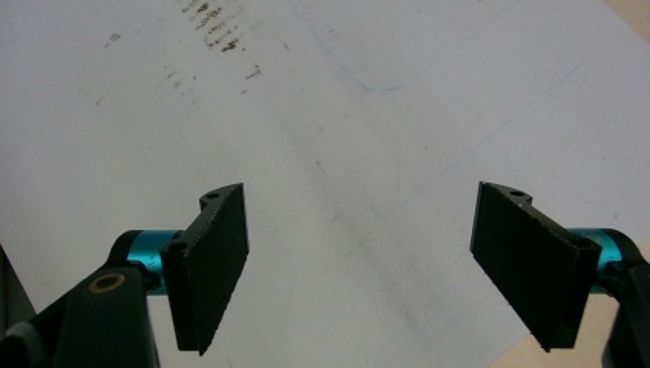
depth at pixel 471,97:
10.3 in
pixel 357,138 depth value:
10.3 in
3D distance between pixel 436,315 and pixel 471,97:
6.6 in
camera depth of pixel 436,315:
9.3 in
pixel 420,238 range from camera:
9.7 in
depth to pixel 373,66:
10.6 in
